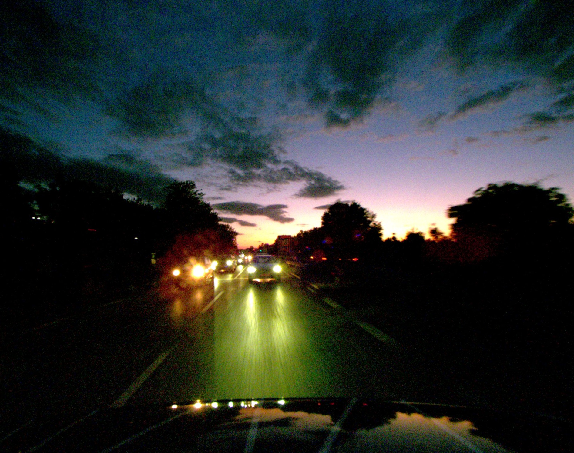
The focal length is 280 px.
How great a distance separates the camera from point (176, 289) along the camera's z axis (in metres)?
13.2

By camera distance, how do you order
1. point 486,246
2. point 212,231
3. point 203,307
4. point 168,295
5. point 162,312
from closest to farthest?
point 162,312
point 203,307
point 168,295
point 486,246
point 212,231

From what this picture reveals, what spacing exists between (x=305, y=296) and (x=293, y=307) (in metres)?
2.12

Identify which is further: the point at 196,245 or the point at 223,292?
the point at 196,245

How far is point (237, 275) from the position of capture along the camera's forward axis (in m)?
21.0

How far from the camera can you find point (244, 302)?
909 centimetres

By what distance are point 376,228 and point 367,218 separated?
2.80 m

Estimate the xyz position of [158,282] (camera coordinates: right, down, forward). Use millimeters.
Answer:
(-8394, 3591, 16944)

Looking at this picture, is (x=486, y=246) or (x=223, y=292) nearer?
(x=223, y=292)

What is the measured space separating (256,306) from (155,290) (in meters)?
7.60

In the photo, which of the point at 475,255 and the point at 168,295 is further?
the point at 475,255

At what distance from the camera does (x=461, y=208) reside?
991 inches

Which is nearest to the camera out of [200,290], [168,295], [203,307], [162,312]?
[162,312]

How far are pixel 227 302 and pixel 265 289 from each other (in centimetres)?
330

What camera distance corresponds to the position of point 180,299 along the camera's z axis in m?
9.92

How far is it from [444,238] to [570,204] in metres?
17.9

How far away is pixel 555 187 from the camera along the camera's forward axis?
3811 centimetres

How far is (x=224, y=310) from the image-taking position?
777 centimetres

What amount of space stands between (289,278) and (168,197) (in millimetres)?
43038

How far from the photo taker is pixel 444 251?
99.5 ft

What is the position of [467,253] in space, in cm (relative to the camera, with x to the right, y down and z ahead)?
(1651, 264, 2714)

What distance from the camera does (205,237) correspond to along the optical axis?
182ft

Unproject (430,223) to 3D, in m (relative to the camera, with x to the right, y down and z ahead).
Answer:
(15.32, -0.11, 31.84)
